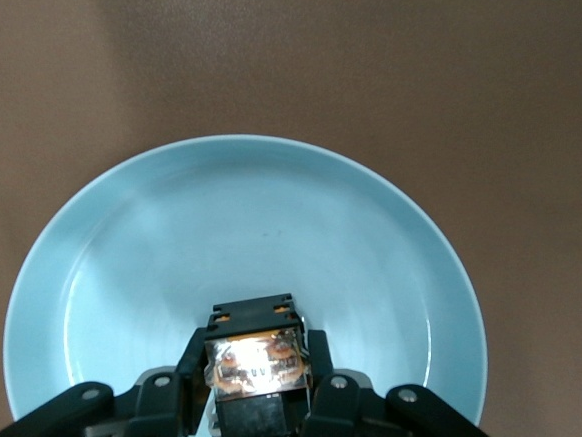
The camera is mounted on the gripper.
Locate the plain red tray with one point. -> not in the image
distance camera the surface at <443, 183>
A rough figure will do. Write numbers in words. -> sixteen centimetres
Distance of the surface at <499, 354> relative to the surface at <412, 56>? A rough figure will do. Write numbers in words. -> thirteen centimetres
Give the pixel coordinates of a blue plate. -> <111, 273>
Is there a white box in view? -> no
